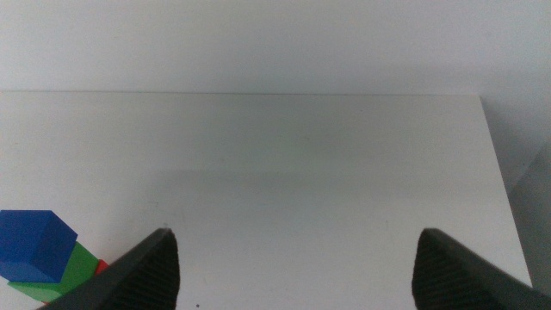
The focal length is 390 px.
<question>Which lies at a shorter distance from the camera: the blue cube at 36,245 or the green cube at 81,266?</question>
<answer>blue cube</answer>
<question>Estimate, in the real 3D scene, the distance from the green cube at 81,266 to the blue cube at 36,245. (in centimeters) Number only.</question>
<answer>7.1</answer>
